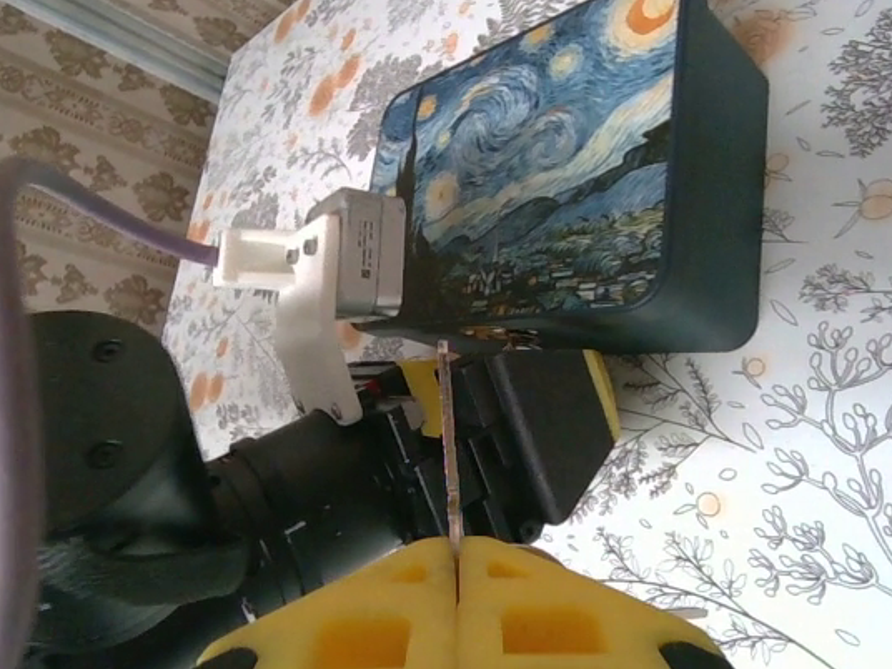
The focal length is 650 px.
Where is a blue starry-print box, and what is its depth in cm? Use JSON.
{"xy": [578, 168], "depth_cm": 23.5}
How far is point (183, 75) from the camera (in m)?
0.848
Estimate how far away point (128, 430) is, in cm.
12.8
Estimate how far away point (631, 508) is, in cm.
26.8
